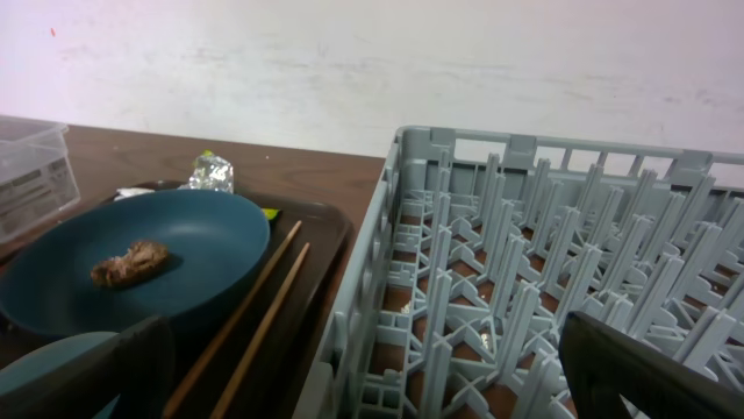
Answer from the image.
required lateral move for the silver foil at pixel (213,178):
left
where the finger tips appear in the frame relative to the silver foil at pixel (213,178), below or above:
below
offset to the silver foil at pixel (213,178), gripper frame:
left: 7.8 inches; down: 3.6 inches; forward: 14.7 inches
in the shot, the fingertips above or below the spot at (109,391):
above
